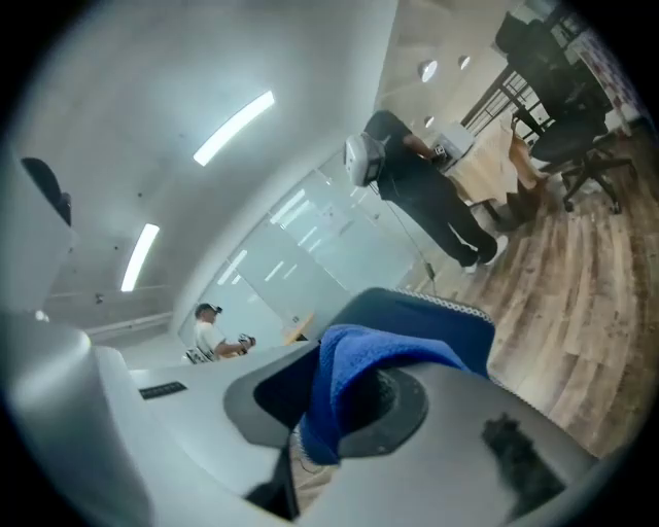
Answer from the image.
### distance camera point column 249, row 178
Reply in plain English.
In this image, the depth of point column 249, row 178 is roughly 2.43 m.

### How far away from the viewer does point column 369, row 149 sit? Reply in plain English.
Point column 369, row 149 has a depth from the camera of 0.86 m.

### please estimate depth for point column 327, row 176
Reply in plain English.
Looking through the camera, point column 327, row 176 is about 2.51 m away.

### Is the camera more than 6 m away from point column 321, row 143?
No

